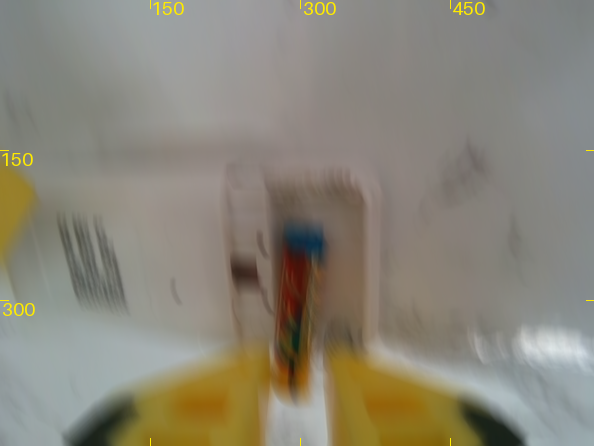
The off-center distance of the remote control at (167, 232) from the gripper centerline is 35 mm left.
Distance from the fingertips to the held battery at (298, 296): 18 mm.
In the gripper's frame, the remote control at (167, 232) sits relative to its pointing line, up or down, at 30 mm up.
